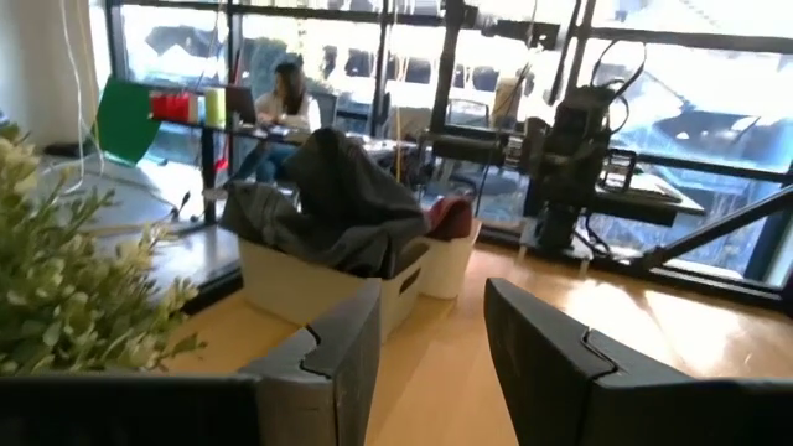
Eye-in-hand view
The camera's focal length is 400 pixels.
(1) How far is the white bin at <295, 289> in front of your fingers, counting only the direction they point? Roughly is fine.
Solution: around 0.26 m
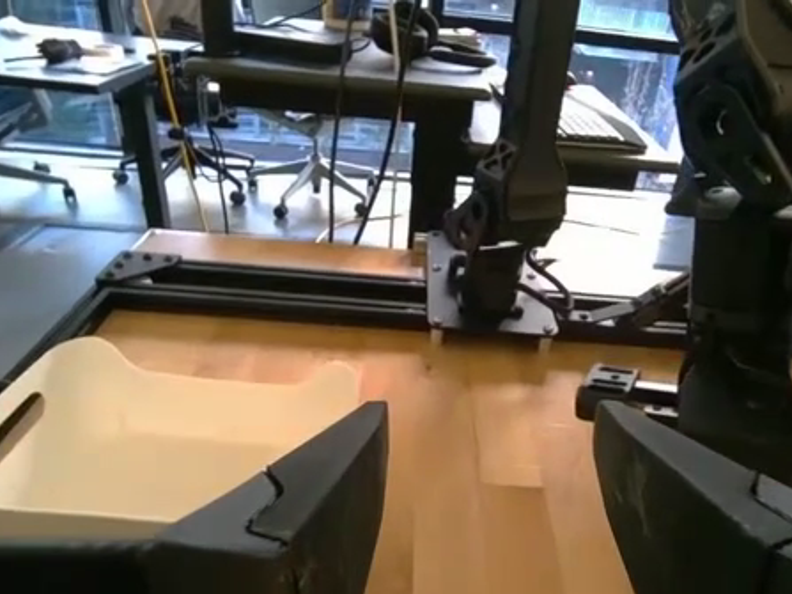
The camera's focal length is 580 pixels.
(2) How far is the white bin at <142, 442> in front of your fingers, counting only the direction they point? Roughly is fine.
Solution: around 0.24 m
